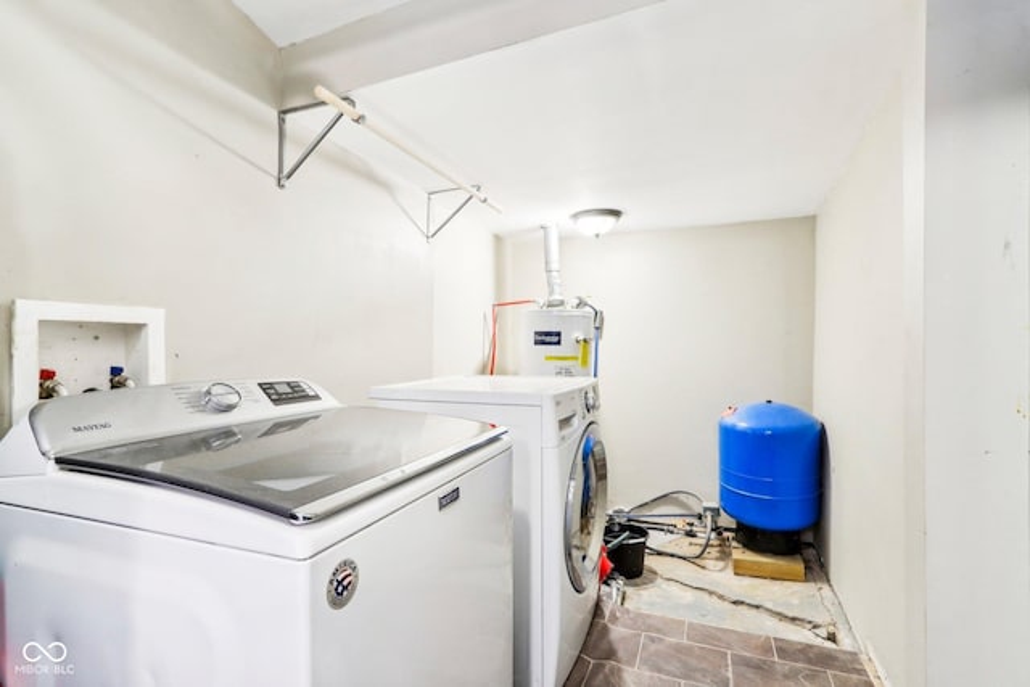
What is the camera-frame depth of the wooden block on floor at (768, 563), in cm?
244.1
